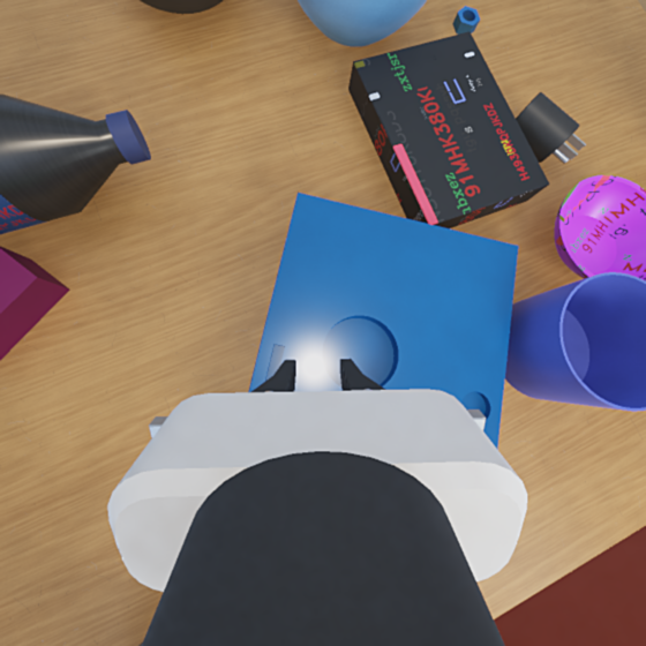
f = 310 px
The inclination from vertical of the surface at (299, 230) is 90°.
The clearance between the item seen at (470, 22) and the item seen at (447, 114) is 0.03 m.
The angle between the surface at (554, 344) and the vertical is 0°.
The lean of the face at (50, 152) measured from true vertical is 43°.
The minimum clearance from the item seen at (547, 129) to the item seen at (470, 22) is 0.09 m.
